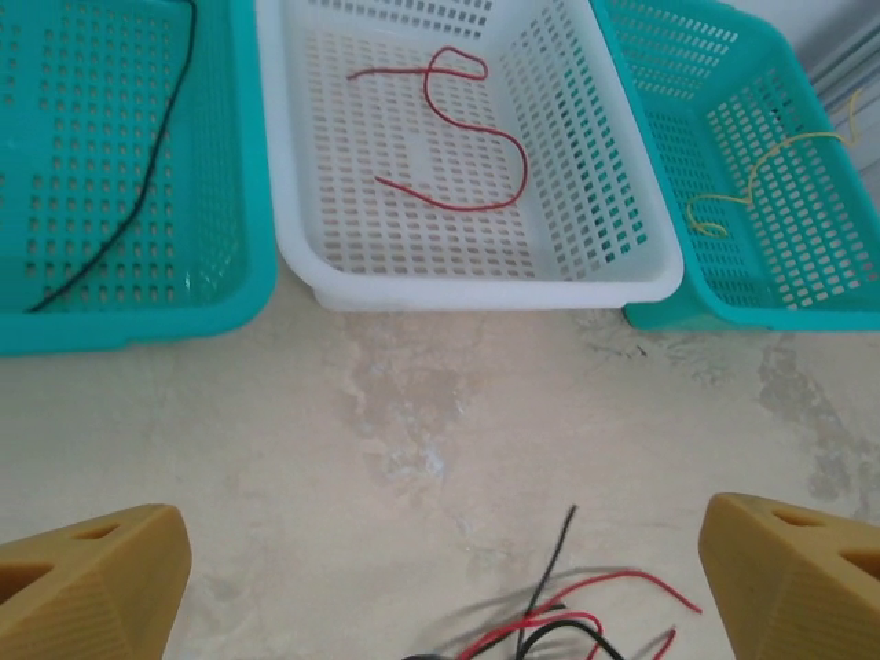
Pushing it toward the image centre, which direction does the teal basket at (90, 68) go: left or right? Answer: right
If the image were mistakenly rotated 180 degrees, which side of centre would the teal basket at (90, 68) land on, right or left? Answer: right
